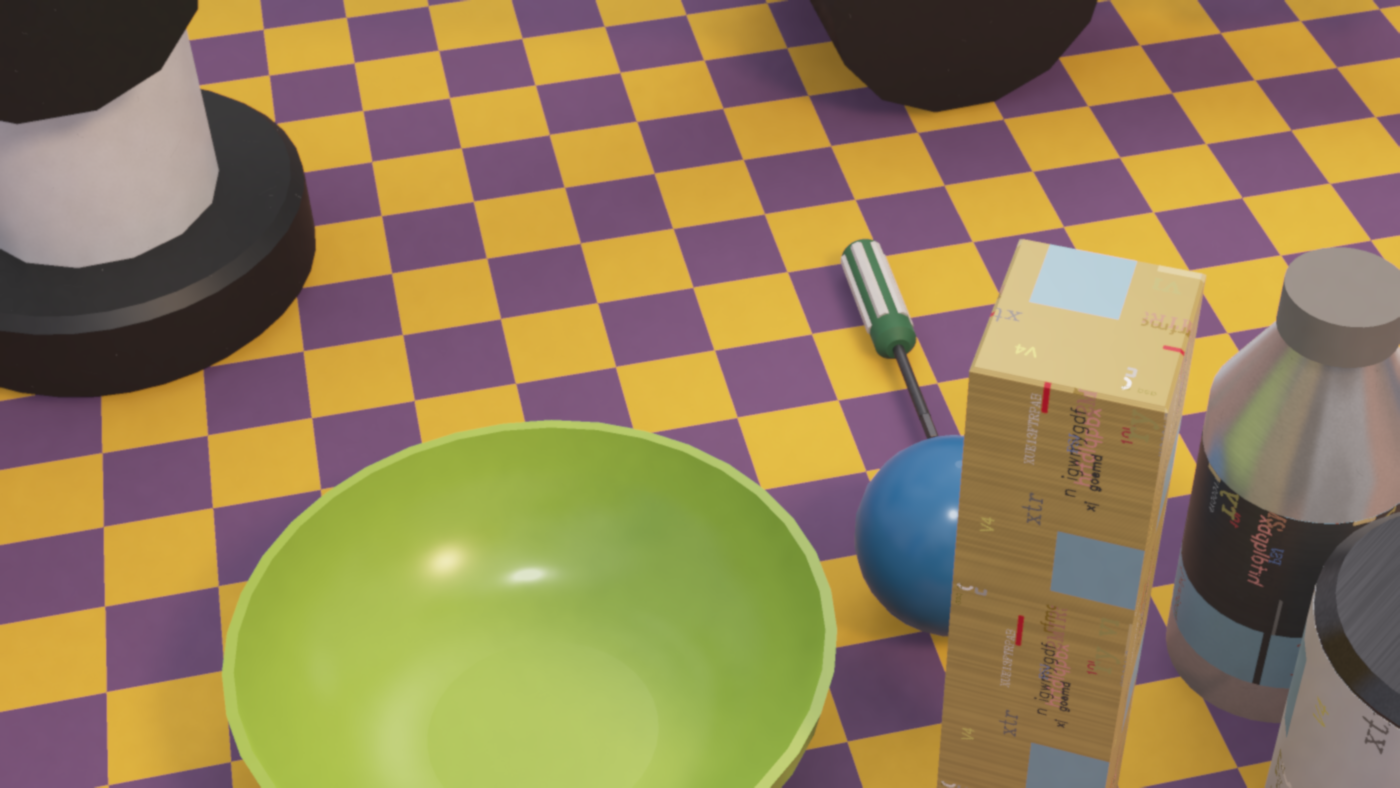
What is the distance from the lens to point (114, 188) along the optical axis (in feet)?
2.21

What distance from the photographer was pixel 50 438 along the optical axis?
2.233 ft

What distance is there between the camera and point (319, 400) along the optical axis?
2.265ft

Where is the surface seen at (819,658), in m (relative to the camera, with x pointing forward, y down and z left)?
(0.555, 0.069, -0.031)

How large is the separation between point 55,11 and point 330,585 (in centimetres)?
18.2

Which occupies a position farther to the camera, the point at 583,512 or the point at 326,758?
the point at 583,512

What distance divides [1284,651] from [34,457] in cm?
38.5

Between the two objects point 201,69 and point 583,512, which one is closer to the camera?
point 583,512

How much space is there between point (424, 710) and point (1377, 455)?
0.860 feet

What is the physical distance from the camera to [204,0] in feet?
2.85

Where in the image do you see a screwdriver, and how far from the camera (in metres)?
[885,315], 0.691 metres

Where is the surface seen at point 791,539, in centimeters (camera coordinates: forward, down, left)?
(57.9, 4.0, -2.5)

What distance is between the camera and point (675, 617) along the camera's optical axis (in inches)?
23.86

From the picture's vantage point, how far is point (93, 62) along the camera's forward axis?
0.62m

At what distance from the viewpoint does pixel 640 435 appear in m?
0.61

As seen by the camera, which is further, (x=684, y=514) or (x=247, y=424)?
(x=247, y=424)

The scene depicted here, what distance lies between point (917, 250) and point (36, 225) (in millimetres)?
293

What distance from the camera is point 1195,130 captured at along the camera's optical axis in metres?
0.78
